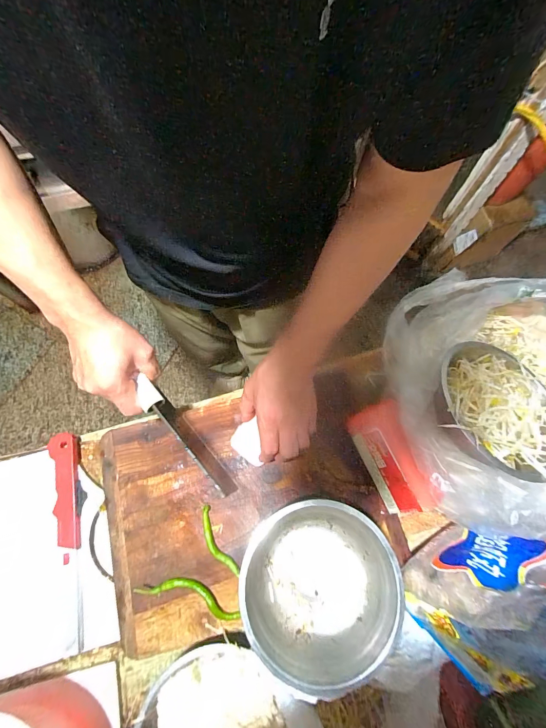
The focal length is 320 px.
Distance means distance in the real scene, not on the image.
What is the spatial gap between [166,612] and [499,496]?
1.435 feet

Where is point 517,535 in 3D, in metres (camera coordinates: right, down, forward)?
(0.283, 0.199, 0.374)

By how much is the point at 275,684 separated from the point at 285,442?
0.276 metres

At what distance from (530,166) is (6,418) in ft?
6.834

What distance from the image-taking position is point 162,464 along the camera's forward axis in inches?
18.68

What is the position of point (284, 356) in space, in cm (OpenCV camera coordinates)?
(1.5, -1.0, 40.7)

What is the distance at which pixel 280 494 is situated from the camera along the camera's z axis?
0.469 meters

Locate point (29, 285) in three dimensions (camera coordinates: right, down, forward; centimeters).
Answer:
(-24.8, -8.0, 32.8)

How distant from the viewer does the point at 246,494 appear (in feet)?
1.534

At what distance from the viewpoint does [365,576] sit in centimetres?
41.5

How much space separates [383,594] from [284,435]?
22.1 centimetres

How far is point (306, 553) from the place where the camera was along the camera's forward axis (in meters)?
0.433

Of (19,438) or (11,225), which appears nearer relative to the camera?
(11,225)

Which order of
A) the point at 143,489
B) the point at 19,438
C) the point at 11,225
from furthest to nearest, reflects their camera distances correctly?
the point at 19,438, the point at 143,489, the point at 11,225

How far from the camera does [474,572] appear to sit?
35.9 cm

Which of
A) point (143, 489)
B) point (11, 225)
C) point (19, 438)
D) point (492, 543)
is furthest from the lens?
point (19, 438)

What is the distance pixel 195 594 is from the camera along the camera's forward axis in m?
0.427

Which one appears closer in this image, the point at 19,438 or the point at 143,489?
the point at 143,489

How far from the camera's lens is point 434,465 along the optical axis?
392mm

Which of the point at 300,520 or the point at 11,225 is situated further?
the point at 300,520

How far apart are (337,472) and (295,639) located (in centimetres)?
20.6

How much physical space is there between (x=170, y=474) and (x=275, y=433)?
17.6 centimetres

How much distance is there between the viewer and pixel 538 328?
0.593m
